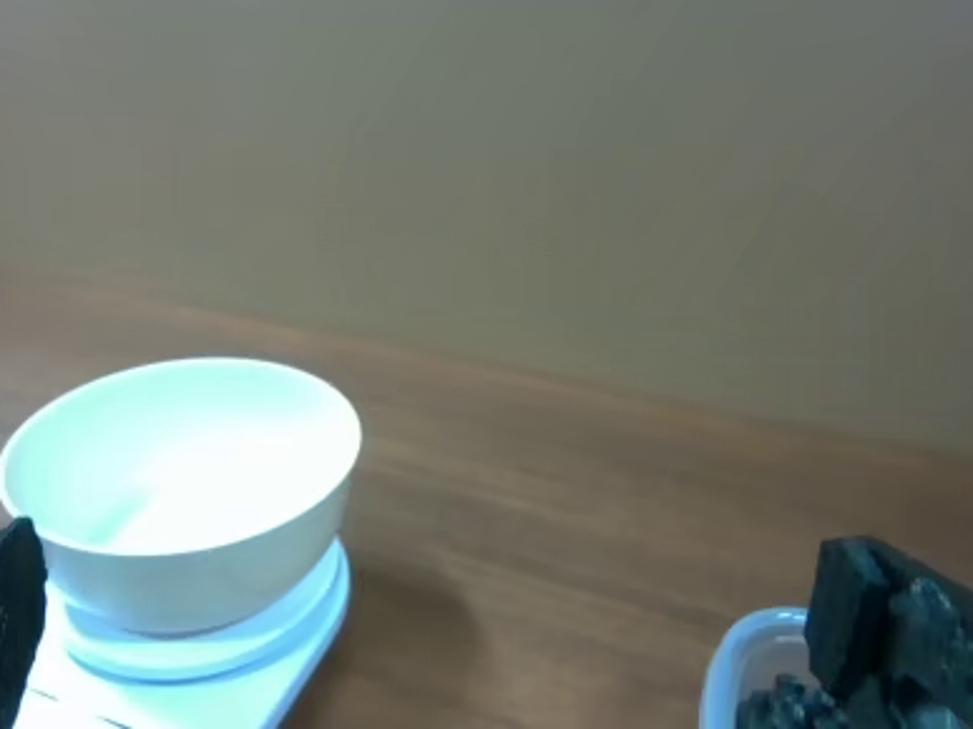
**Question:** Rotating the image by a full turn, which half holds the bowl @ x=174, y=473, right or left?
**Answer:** left

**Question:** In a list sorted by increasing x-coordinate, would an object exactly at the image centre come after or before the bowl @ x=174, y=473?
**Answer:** after

